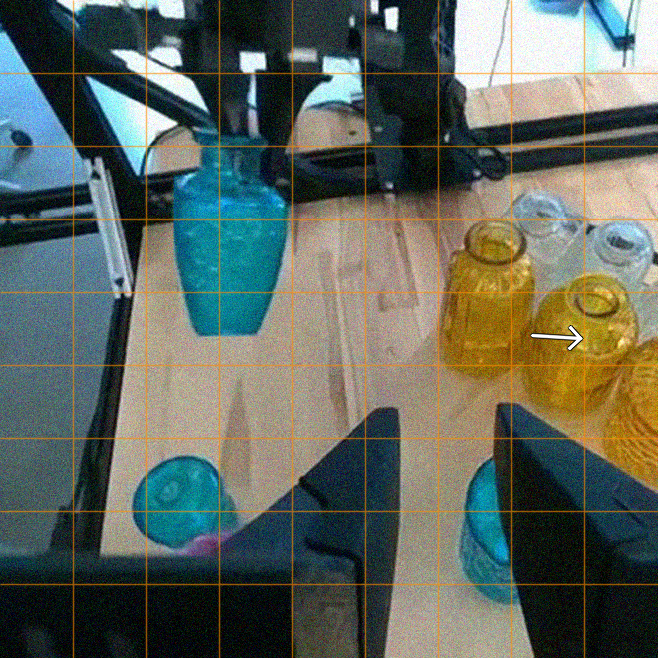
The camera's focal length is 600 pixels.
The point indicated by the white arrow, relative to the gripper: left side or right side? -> right
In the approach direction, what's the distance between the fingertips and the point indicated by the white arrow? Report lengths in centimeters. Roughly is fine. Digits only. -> 22
